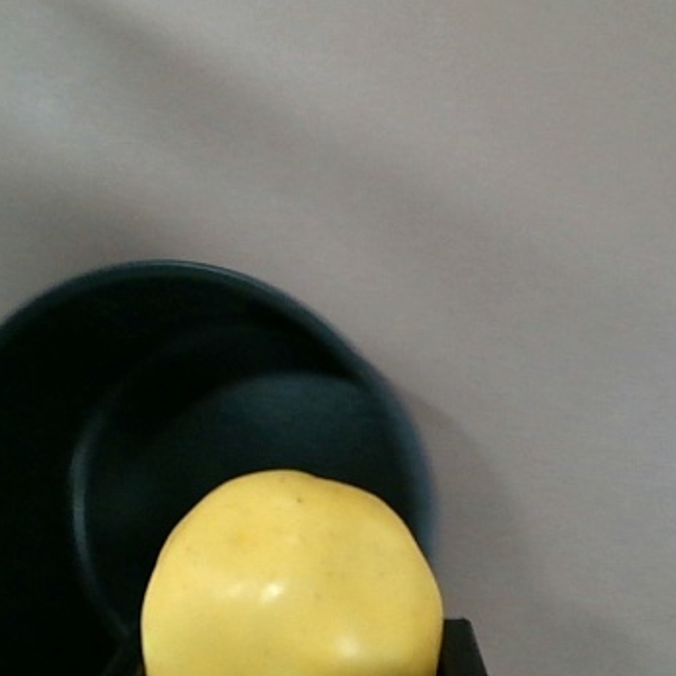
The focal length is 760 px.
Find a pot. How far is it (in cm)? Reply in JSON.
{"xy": [34, 497], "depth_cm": 29.3}
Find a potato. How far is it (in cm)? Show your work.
Position in the image: (289, 655)
Edge pixels: (145, 664), (439, 654)
Span in pixels = √((439 - 145)² + (664 - 654)²) = 294 px
Physical span ≈ 5.2 cm
Depth = focal length × physical span / span in pixels = 760 × 5.2 / 294 = 13.4 cm
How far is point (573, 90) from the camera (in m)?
0.288
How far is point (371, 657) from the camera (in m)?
0.124
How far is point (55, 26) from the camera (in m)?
0.332
